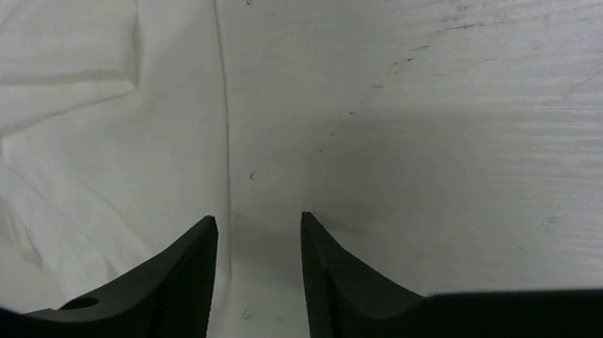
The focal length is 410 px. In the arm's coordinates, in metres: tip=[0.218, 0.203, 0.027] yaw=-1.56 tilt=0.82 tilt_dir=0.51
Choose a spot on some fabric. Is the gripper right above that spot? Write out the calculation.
Fabric: pixel (50, 74)
Going straight down, the gripper lands at: (271, 215)
Gap right in the picture ≈ -0.115 m
Gap up in the picture ≈ 0.058 m
Picture right, in the arm's axes = (cos(yaw), sin(yaw)) = (cos(-1.56), sin(-1.56)) = (0.011, -1.000)
Picture up, in the arm's axes = (-sin(yaw), cos(yaw)) = (1.000, 0.011)
Move = gap right × picture right + gap up × picture up = -0.115 × (0.011, -1.000) + 0.058 × (1.000, 0.011) = (0.057, 0.116) m
Goal = tip + move = (0.218, 0.203) + (0.057, 0.116) = (0.275, 0.319) m
Distance to move = √(0.057² + 0.116²) = 0.129 m
Lined up (within 0.02 m)? 0.129 ≥ 0.02, so no
